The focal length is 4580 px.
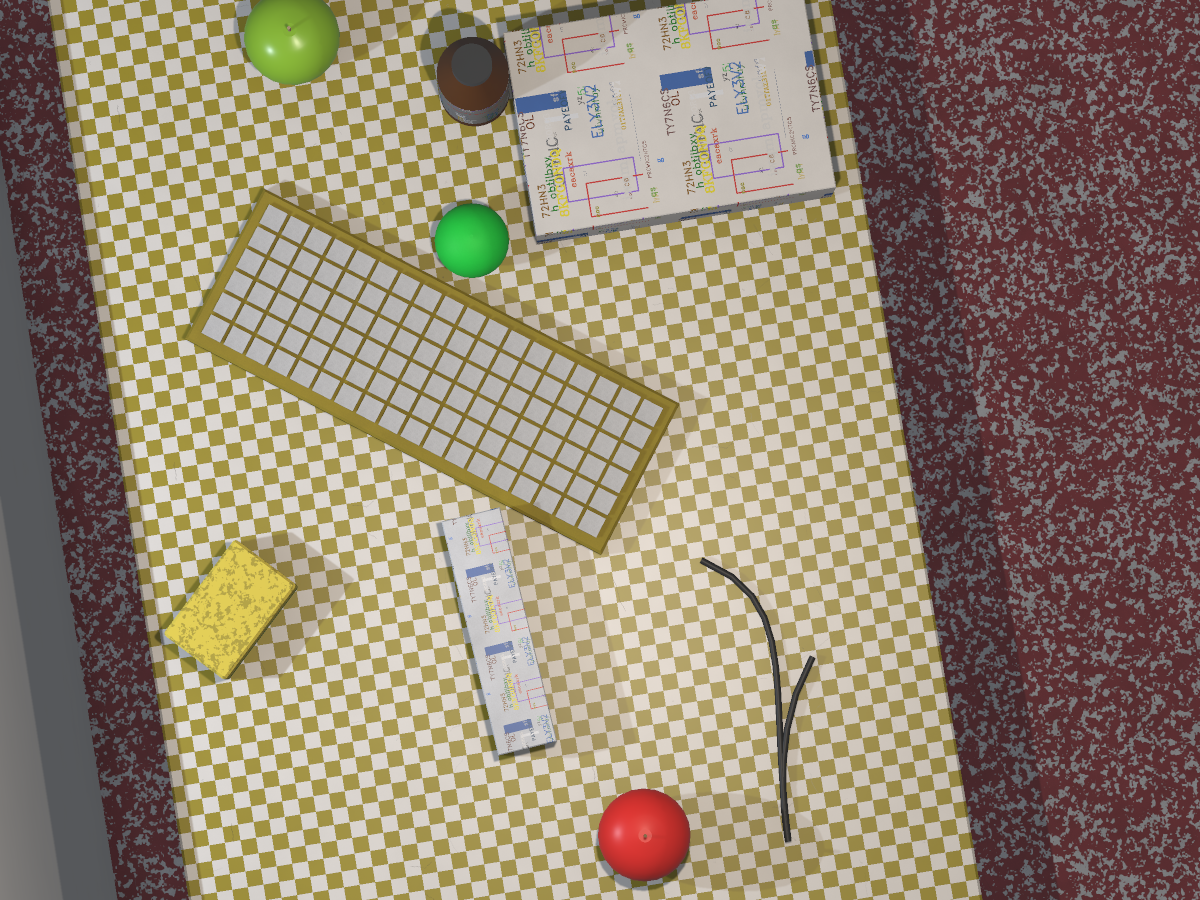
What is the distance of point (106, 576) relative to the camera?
14.402 ft

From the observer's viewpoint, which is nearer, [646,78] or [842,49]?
[646,78]

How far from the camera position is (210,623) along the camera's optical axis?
3.461 metres

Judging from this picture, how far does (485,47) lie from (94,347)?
1.090 m

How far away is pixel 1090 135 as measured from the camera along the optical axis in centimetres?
442.9

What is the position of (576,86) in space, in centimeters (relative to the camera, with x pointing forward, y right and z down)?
(346.3, -1.8, -27.5)

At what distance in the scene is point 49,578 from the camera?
166.25 inches

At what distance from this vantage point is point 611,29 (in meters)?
3.467

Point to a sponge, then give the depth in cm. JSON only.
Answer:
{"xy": [230, 610], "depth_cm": 346.2}

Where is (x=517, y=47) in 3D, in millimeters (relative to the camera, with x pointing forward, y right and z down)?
(3465, -62, -304)

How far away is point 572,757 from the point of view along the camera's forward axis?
3491mm

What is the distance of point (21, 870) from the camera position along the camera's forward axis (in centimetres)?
363.6

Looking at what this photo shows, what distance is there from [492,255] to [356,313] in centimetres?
11.6

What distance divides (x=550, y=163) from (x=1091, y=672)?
1.149 meters

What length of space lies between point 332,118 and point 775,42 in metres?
0.347

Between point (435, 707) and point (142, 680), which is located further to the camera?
point (142, 680)

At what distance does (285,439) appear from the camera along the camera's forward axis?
3.505 m

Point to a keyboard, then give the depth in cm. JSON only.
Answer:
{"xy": [432, 371], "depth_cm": 349.6}
